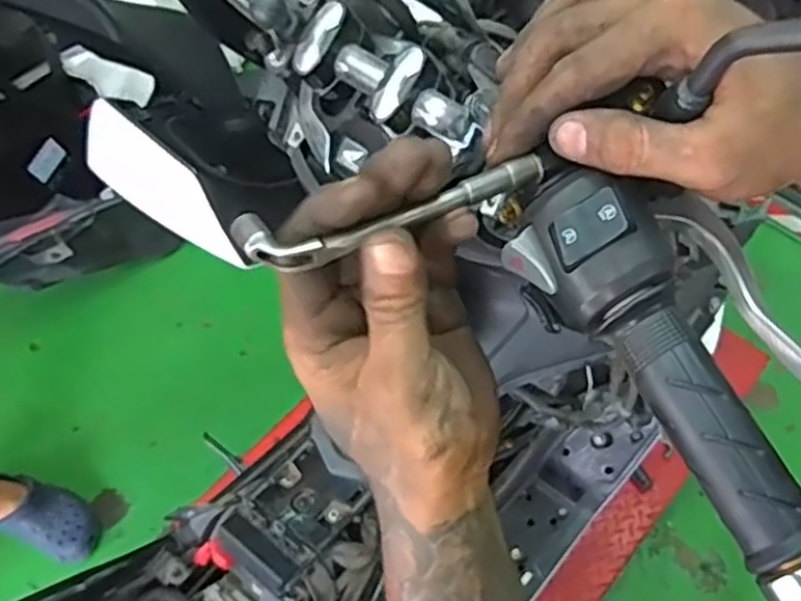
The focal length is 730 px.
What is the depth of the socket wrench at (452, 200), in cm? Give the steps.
Edge pixels: (234, 242), (543, 176)
Physical span across the line of sight ≈ 12.0 cm
Span in the image = √((543 - 234)² + (242 - 176)²) = 316 px
Distance from the camera = focal length · physical span / span in the image = 730 · 12.0 / 316 = 27.7 cm
